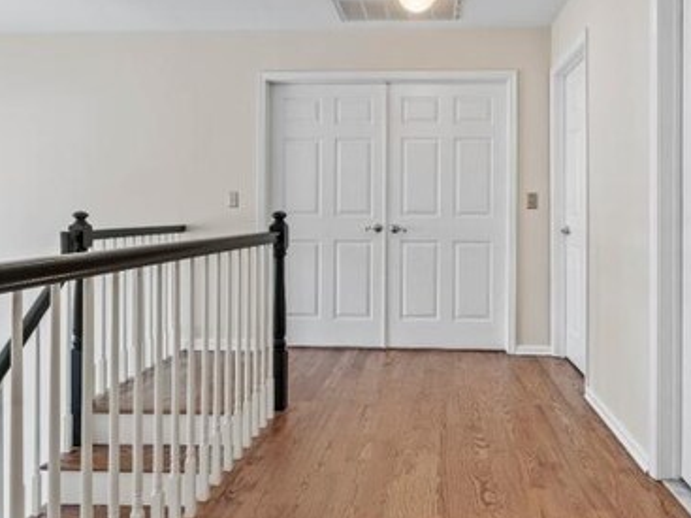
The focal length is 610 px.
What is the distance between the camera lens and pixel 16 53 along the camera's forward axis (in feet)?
15.3

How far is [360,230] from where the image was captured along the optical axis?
4.48 meters

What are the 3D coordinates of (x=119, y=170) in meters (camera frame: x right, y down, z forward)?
(-1.62, -0.66, 4.62)

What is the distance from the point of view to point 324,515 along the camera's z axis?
209cm

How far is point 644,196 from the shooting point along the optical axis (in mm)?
2290

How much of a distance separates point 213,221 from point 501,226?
2077 millimetres

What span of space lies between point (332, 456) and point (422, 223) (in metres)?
2.20

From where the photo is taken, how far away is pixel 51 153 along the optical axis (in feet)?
15.3

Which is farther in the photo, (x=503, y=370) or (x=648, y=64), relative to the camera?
(x=503, y=370)

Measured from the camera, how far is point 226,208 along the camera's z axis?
14.8ft

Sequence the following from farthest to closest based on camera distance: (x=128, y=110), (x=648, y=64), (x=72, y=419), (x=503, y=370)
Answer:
(x=128, y=110), (x=503, y=370), (x=72, y=419), (x=648, y=64)

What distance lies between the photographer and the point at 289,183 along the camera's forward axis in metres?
4.53

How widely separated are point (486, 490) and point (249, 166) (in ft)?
9.71

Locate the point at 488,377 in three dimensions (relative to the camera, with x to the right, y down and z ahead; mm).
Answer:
(876, 714, 3685)

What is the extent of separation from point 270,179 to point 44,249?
169 cm

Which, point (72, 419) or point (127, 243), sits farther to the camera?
point (127, 243)

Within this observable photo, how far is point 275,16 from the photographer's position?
13.4ft

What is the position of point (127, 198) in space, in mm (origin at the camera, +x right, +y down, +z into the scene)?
(-1565, -452, 4633)

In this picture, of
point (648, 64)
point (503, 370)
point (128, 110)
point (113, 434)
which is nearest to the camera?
point (113, 434)

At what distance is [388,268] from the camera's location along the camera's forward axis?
4.48m

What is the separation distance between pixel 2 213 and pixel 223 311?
2879mm

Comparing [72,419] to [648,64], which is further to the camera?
[72,419]

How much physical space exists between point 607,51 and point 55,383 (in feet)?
8.63
